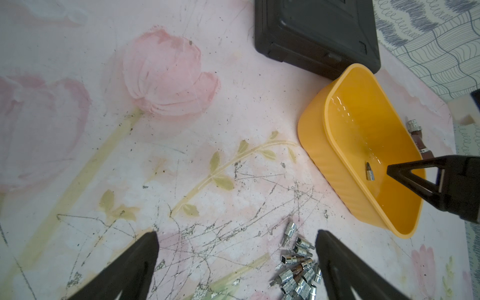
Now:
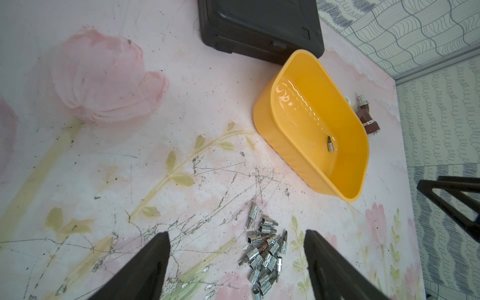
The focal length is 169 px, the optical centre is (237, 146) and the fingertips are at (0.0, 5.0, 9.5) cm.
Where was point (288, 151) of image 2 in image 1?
[334, 168]
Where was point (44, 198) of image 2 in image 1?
[101, 179]
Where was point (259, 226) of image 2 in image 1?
[294, 246]
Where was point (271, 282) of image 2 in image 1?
out of view
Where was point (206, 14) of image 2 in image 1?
[265, 21]
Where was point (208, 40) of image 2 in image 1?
[261, 47]
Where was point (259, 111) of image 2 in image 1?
[305, 122]
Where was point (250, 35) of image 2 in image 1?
[306, 44]
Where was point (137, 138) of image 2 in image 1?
[186, 134]
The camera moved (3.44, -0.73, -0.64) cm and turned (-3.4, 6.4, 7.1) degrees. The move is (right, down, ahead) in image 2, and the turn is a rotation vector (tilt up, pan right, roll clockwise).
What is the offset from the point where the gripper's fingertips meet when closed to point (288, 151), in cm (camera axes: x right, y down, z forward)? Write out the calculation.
In image 1: (334, 168)
Lens distortion: small
Without the rotation = (334, 168) rotated by (3.4, -6.4, -7.1) degrees = (311, 147)
Disparity in x = 311 - 288 = 23 px
Pixels from centre = 311 - 237 = 74 px
Depth = (focal length · move right - pixels from centre · move ahead) / disparity = (169 · 3.44 - 74 · (-0.64)) / 23 = (581.36 - (-47.36)) / 23 = 628.72 / 23 = 27.3 cm
Right of the camera ≈ 8.4 cm
Down from the camera ≈ 0.8 cm
Offset = (right, down, depth) - fingertips = (8.4, 0.8, 27.3) - (0.0, 5.0, 9.5) = (8.4, -4.2, 17.8) cm
Is that point where the fingertips would close? no
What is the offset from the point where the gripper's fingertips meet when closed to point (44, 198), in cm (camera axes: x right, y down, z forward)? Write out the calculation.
In image 1: (101, 179)
Lens distortion: small
Without the rotation = (101, 179) rotated by (3.4, -6.4, -7.1) degrees = (74, 191)
Disparity in x = 74 - 44 = 30 px
Pixels from centre = 74 - 237 = -163 px
Depth = (focal length · move right - pixels from centre · move ahead) / disparity = (169 · 3.44 - (-163) · (-0.64)) / 30 = (581.36 - 104.32) / 30 = 477.04 / 30 = 15.9 cm
Right of the camera ≈ -18.2 cm
Down from the camera ≈ 4.6 cm
Offset = (right, down, depth) - fingertips = (-18.2, 4.6, 15.9) - (0.0, 5.0, 9.5) = (-18.2, -0.4, 6.4) cm
Is that point where the fingertips would close? no
